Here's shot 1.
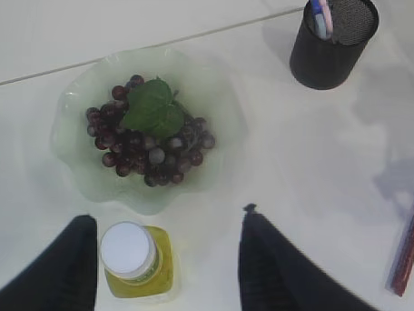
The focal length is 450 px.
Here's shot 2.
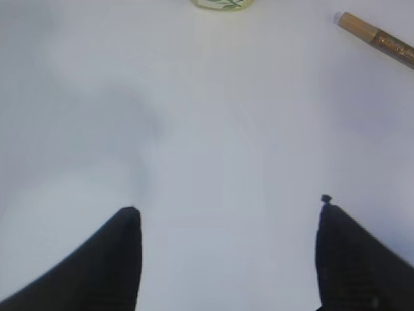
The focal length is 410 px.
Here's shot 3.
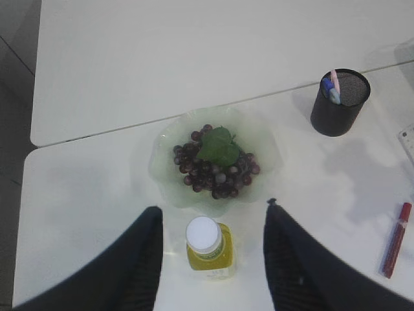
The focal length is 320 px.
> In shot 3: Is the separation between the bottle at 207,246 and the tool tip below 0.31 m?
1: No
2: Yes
2: Yes
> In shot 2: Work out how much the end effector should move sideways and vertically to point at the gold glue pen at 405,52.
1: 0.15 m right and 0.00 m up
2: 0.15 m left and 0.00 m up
1: 0.15 m right and 0.00 m up
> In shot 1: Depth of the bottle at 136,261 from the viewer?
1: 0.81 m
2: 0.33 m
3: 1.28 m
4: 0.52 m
2: 0.33 m
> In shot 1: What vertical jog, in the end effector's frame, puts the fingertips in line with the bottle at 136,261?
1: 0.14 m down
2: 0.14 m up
1: 0.14 m down
